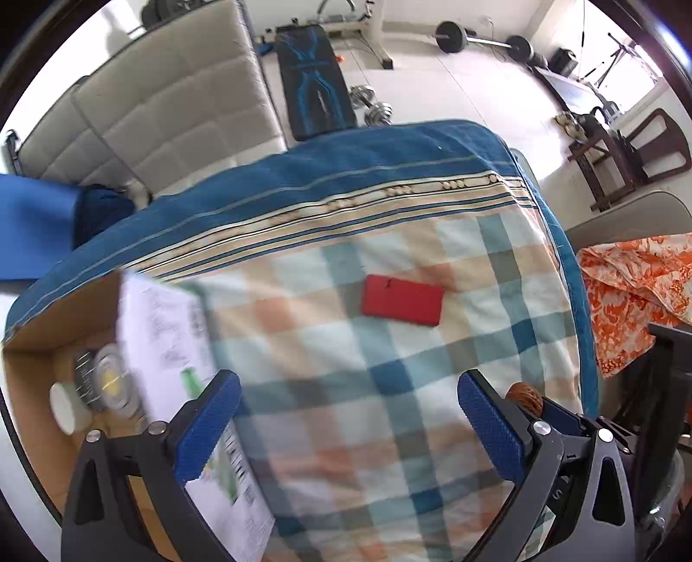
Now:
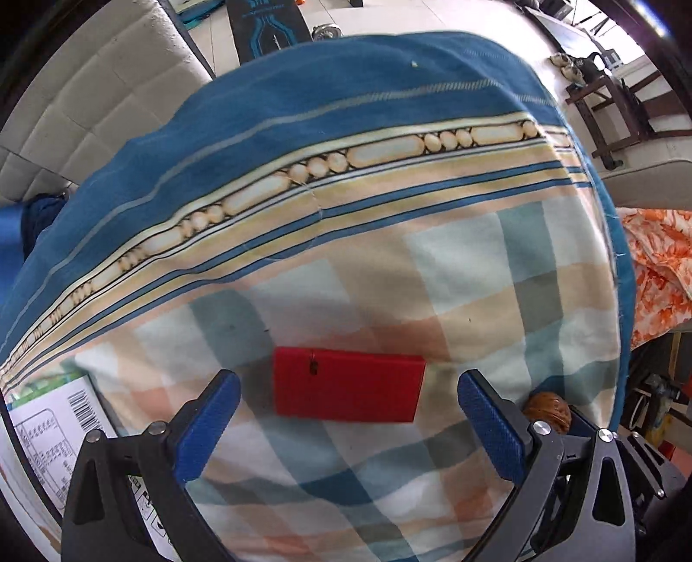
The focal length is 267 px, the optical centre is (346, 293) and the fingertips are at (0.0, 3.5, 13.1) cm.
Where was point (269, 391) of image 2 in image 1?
[360, 301]
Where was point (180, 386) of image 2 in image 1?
[299, 297]
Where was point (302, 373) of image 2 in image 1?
[381, 289]
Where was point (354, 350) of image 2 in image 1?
[408, 280]
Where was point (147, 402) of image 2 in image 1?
[268, 307]
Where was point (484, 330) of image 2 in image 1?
[473, 275]
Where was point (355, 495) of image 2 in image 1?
[401, 386]
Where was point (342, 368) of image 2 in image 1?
[402, 287]
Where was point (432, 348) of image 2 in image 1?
[447, 281]
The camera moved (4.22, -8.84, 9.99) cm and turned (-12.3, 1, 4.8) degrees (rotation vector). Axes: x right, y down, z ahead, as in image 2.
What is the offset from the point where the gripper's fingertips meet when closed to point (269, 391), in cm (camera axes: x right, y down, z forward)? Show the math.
Same point in image 1: (360, 301)
Lens distortion: small
Without the rotation = (360, 301) rotated by (12.3, -1, -4.8) degrees = (354, 242)
Parallax in y = 242 - 391 = -149 px
Pixels from centre = 242 - 293 = -51 px
Depth = (focal length * move down - pixels from centre * move ahead) / parallax = (267 * (-8.84) - (-51) * 9.99) / (-149) = (-2360.28 - (-509.49)) / (-149) = -1850.79 / (-149) = 12.4 cm
Right of the camera: about -3.9 cm
Down from the camera: about 4.9 cm
From the fingertips = (right, down, depth) - fingertips = (-3.9, 4.9, 12.4) - (0.0, 3.5, 13.1) = (-3.9, 1.4, -0.7) cm
Would closing now pinch that exact spot? maybe
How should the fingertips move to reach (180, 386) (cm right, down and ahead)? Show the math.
Same point in image 1: (299, 297)
Lens distortion: too large to triangulate
Depth: about 11.3 cm
Right of the camera: about -8.6 cm
Down from the camera: about 4.8 cm
From the fingertips = (right, down, depth) - fingertips = (-8.6, 4.8, 11.3) - (0.0, 3.5, 13.1) = (-8.6, 1.3, -1.8) cm
Would closing now pinch that exact spot? no
